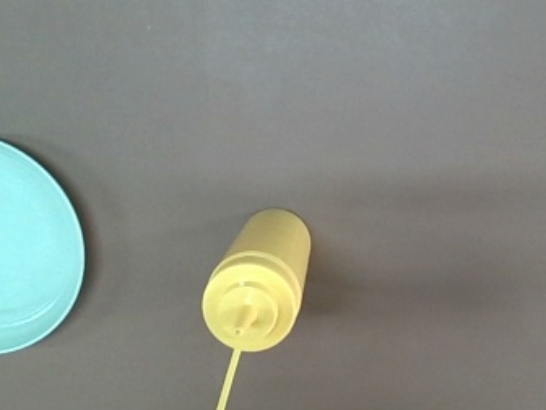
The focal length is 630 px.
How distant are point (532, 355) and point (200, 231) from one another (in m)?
0.33

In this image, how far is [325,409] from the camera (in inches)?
23.41

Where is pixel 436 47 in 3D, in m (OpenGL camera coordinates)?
(0.136, 0.131, -0.518)

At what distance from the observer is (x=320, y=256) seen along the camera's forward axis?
56.5cm

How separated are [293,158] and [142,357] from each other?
0.778ft

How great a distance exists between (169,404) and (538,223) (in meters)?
0.39

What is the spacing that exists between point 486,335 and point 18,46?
0.48m

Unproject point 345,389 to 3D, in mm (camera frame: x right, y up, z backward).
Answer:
(69, -176, -589)

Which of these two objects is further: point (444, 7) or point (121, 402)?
point (121, 402)

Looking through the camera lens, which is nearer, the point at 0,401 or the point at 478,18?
the point at 478,18

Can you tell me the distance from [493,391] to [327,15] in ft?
1.23

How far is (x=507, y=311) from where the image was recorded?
554 millimetres

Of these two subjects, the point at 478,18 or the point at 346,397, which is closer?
the point at 478,18

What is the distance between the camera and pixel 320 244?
1.846 feet

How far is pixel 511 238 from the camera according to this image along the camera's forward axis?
541 mm

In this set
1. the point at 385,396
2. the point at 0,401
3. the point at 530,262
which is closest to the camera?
the point at 530,262

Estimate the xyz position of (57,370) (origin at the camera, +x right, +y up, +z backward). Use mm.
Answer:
(-203, -157, -615)

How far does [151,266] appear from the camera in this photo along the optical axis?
58.4cm

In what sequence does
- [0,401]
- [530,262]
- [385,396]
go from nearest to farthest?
[530,262] < [385,396] < [0,401]

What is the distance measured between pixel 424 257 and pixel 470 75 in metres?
0.16

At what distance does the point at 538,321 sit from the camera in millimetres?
553

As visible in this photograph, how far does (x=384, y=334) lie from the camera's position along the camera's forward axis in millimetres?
572

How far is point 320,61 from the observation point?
532mm
